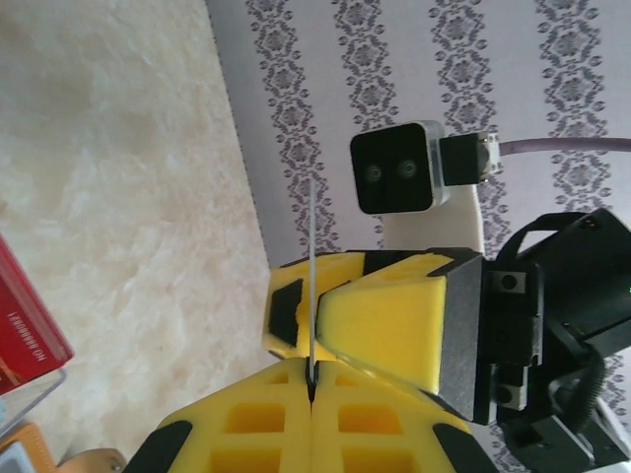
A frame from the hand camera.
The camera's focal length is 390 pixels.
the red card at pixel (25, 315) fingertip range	0.153 m
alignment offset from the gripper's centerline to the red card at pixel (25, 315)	0.130 m left and 0.035 m down
